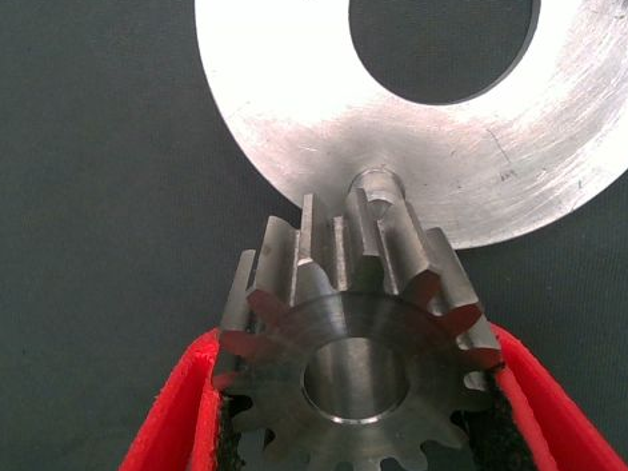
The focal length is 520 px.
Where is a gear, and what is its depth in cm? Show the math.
Location: (366, 344)
Endpoints: (291, 227), (408, 470)
Apparent span = sqrt((408 - 291)^2 + (470 - 227)^2) = 270 px
True span ≈ 4.4 cm
Depth = focal length * true span / apparent span = 520 * 4.4 / 270 = 8.5 cm
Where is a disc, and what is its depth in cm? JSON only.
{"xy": [495, 164], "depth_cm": 14.6}
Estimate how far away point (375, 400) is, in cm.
7.8
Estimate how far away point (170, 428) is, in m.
0.071
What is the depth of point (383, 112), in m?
0.145
